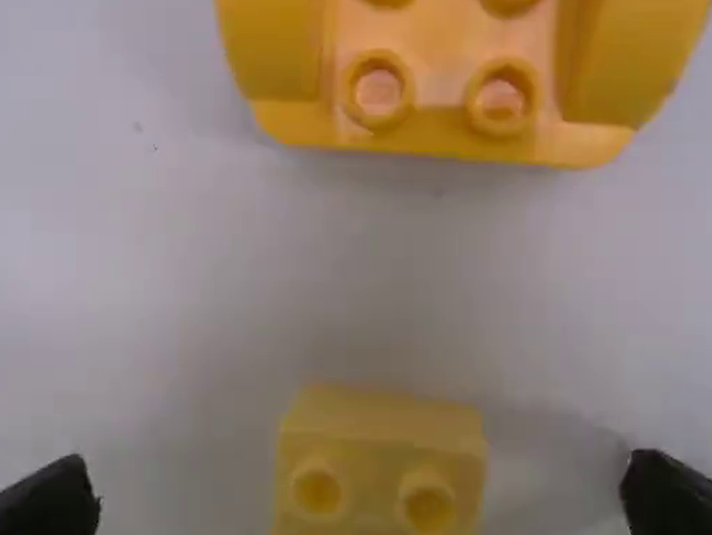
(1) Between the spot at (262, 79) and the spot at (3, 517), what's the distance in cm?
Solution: about 6.7 cm
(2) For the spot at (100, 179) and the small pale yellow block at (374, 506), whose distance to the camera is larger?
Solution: the spot at (100, 179)
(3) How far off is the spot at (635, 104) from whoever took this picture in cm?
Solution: about 6.7 cm
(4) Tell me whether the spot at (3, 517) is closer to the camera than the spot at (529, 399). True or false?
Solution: true
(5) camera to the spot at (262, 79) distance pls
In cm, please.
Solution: about 7.2 cm
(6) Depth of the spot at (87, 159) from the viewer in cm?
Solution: about 10.0 cm
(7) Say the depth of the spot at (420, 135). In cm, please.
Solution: about 7.3 cm
